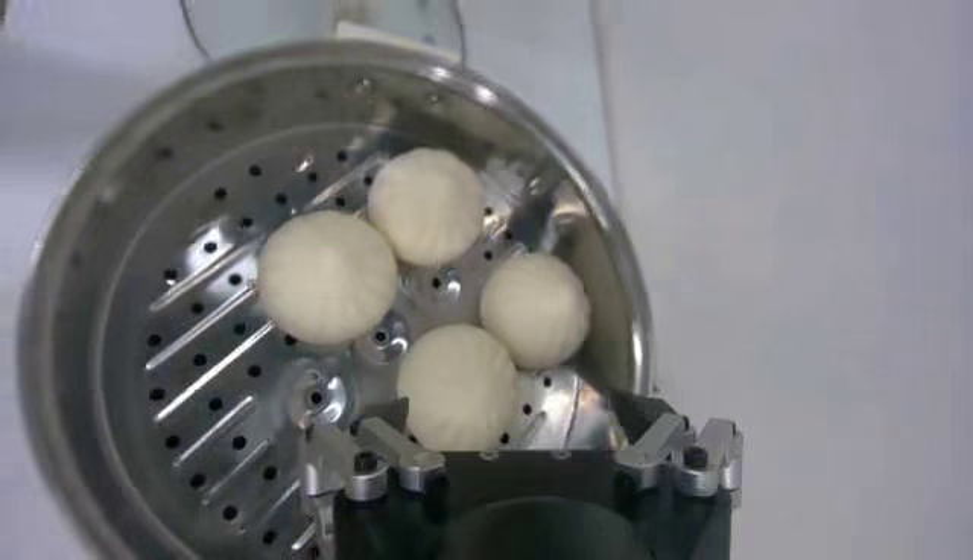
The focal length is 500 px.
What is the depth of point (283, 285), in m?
0.26
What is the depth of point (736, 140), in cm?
47.3
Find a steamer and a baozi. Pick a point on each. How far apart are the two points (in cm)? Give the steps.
Steamer: pixel (91, 305), depth ≈ 23.7 cm
Baozi: pixel (327, 274), depth ≈ 25.8 cm
Offset across the image ≈ 10.8 cm
Depth offset = 25.8 - 23.7 = 2.1 cm
Total distance = sqrt(offset across the image^2 + depth offset^2) = sqrt(10.8^2 + 2.1^2) = 11.0 cm
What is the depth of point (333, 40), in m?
0.27
